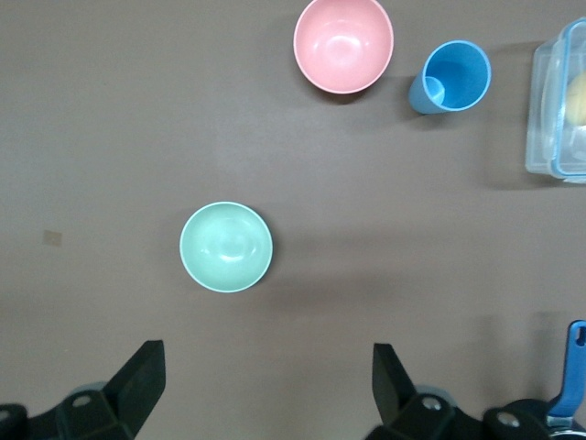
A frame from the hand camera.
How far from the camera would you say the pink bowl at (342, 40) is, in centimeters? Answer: 51.6
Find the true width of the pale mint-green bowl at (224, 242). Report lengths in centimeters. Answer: 13.7
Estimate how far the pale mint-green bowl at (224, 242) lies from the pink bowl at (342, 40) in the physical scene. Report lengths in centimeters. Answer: 35.2
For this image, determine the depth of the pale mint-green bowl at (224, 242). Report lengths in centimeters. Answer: 56.3
